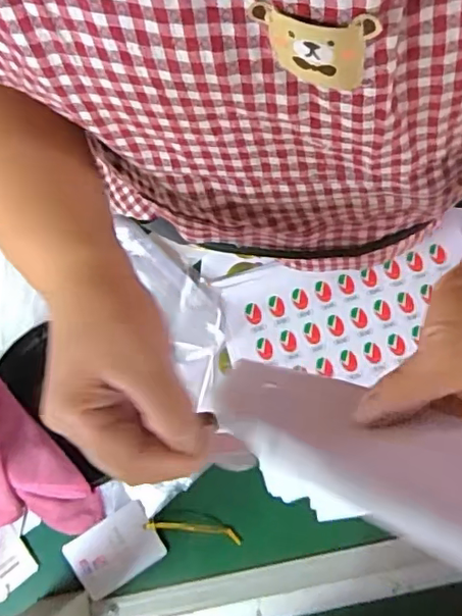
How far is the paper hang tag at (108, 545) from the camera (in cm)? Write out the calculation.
Endpoints: (79, 582), (156, 530)
Real size ≈ 7.5 cm
Apparent size = √((156 − 79)² + (582 − 530)²) = 93 px
Focal length ≈ 570 px
Distance from the camera = focal length × real size ÷ apparent size = 570 × 7.5 ÷ 93 = 46.0 cm
